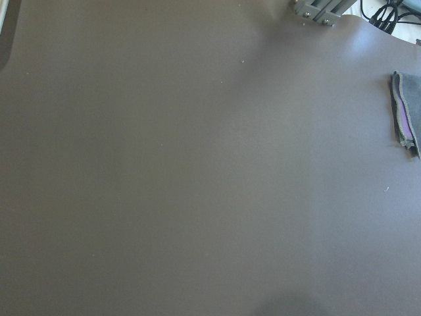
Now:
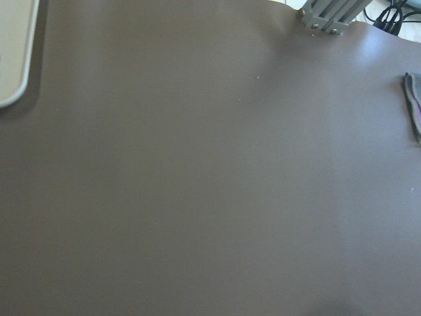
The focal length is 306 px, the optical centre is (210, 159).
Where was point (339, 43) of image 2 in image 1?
[330, 35]
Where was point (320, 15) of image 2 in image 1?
[312, 3]
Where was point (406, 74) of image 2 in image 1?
[395, 72]
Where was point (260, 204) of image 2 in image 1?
[232, 189]
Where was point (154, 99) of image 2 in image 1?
[133, 72]
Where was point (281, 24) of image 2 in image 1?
[273, 9]
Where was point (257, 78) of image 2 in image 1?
[242, 61]
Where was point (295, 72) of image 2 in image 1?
[282, 59]
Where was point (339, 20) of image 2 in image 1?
[331, 11]
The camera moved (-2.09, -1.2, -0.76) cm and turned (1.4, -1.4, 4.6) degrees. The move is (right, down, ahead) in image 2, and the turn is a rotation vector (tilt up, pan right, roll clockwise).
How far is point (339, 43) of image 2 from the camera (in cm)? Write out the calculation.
Match in image 1: (330, 35)
Lens distortion: small
Without the rotation = (330, 35) rotated by (-1.4, 1.4, -4.6) degrees = (327, 33)
Shift in x = 327 - 339 = -12 px
Pixels from centre = 327 - 210 = 117 px
Depth = (focal length · move right - pixels from centre · move ahead) / shift = (306 · (-2.09) - 117 · (-0.76)) / (-12) = (-639.54 - (-88.92)) / (-12) = -550.62 / (-12) = 45.9 cm
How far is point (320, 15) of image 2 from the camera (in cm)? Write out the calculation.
Match in image 1: (312, 3)
Lens distortion: small
Without the rotation = (312, 3) rotated by (-1.4, 1.4, -4.6) degrees = (307, 3)
Shift in x = 307 - 320 = -13 px
Pixels from centre = 307 - 210 = 97 px
Depth = (focal length · move right - pixels from centre · move ahead) / shift = (306 · (-2.09) - 97 · (-0.76)) / (-13) = (-639.54 - (-73.72)) / (-13) = -565.82 / (-13) = 43.5 cm
